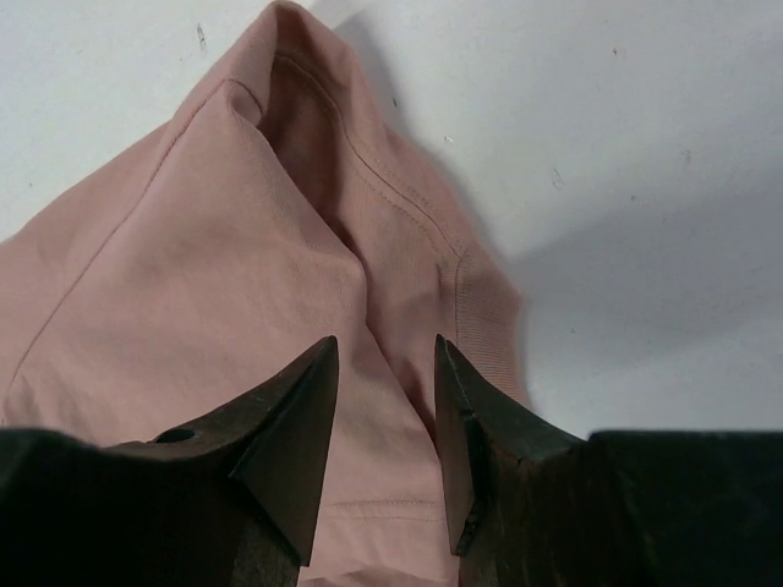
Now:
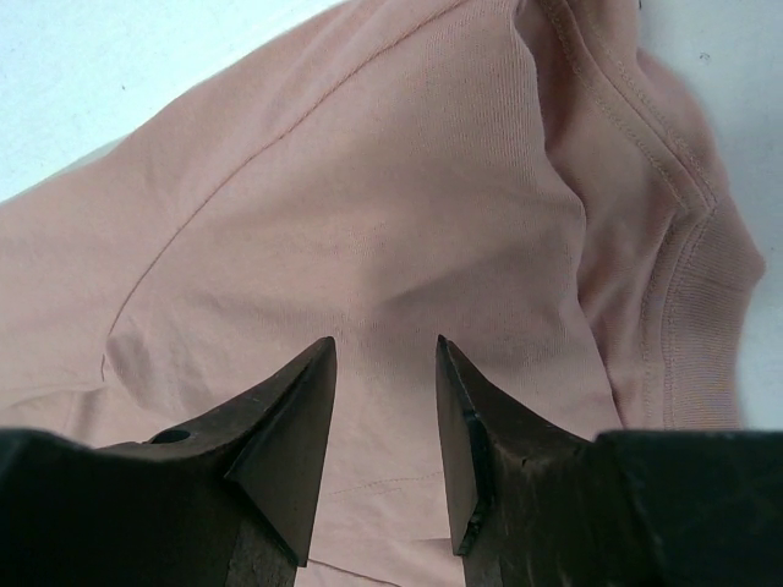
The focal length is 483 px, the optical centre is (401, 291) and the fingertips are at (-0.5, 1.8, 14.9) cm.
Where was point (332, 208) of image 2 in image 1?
[172, 273]
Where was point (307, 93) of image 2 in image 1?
[149, 171]
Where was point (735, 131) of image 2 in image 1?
[476, 193]
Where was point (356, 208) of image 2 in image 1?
[189, 273]
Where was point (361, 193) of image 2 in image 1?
[188, 260]
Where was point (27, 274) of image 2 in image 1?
out of view
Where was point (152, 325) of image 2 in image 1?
[42, 382]
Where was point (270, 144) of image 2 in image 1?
[129, 215]
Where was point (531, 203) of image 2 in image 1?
[317, 262]
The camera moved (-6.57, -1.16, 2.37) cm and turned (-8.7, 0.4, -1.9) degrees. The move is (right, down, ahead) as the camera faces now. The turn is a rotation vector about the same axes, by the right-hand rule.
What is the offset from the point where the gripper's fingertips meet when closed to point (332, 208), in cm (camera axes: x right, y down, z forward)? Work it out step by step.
Same point in image 1: (172, 273)
Lens distortion: small
With the camera's turn undone = (172, 273) rotated by (8.7, -0.4, 1.9) degrees = (165, 190)
Disparity in x = 165 - 332 = -167 px
Pixels from centre = 165 - 401 = -236 px
Depth = (focal length * move right - pixels from centre * move ahead) / disparity = (483 * (-6.57) - (-236) * 2.37) / (-167) = (-3173.31 - (-559.32)) / (-167) = -2613.99 / (-167) = 15.7 cm
Right of the camera = (x - centre x) * depth / focal length = (332 - 401) * 15.7 / 483 = -2.2 cm
Down from the camera = (y - centre y) * depth / focal length = (208 - 291) * 15.7 / 483 = -2.7 cm
From the fingertips = (right, down, depth) - fingertips = (-2.2, -2.7, 15.7) - (-0.5, 1.8, 14.9) = (-1.7, -4.5, 0.8) cm
Between the fingers? no
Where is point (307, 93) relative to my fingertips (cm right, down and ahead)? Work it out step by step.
Same point in image 1: (149, 171)
Lens distortion: small
With the camera's turn undone = (149, 171) rotated by (8.7, -0.4, 1.9) degrees = (137, 80)
Disparity in x = 137 - 307 = -170 px
Pixels from centre = 137 - 401 = -264 px
Depth = (focal length * move right - pixels from centre * move ahead) / disparity = (483 * (-6.57) - (-264) * 2.37) / (-170) = (-3173.31 - (-625.68)) / (-170) = -2547.63 / (-170) = 15.0 cm
Right of the camera = (x - centre x) * depth / focal length = (307 - 401) * 15.0 / 483 = -2.9 cm
Down from the camera = (y - centre y) * depth / focal length = (93 - 291) * 15.0 / 483 = -6.1 cm
From the fingertips = (right, down, depth) - fingertips = (-2.9, -6.1, 15.0) - (-0.5, 1.8, 14.9) = (-2.4, -7.9, 0.1) cm
Between the fingers? no
